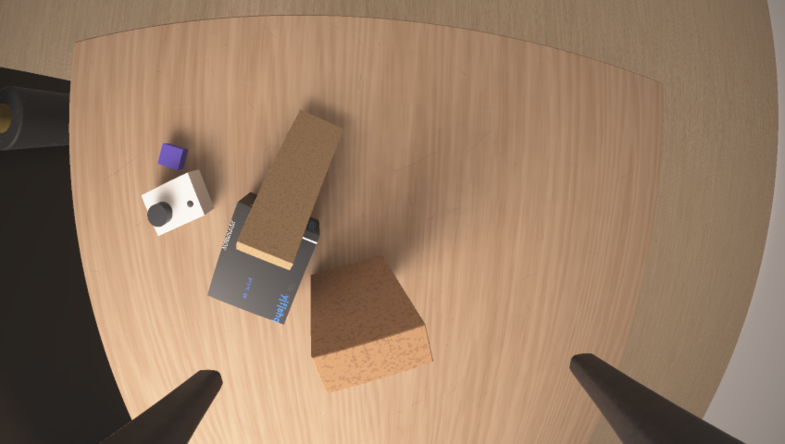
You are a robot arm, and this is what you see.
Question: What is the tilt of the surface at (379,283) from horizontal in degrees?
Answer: 90

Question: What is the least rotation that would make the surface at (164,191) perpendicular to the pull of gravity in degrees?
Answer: 0

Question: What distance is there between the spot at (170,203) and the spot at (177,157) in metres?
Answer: 0.052

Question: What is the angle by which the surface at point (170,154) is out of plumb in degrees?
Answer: 90

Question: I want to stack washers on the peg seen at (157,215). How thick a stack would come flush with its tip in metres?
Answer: 0.017

